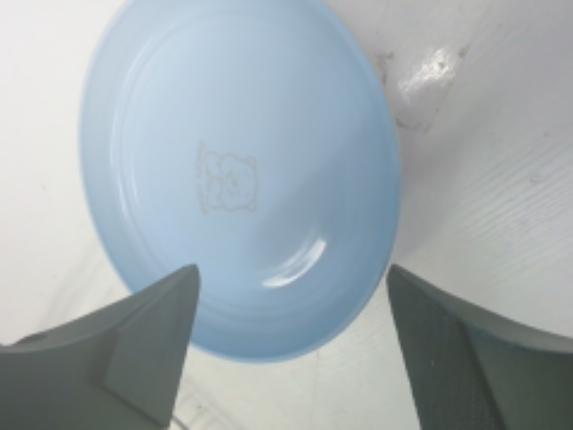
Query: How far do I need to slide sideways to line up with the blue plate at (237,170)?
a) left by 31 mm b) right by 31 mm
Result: a) left by 31 mm
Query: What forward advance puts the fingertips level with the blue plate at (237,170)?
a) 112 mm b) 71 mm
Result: b) 71 mm
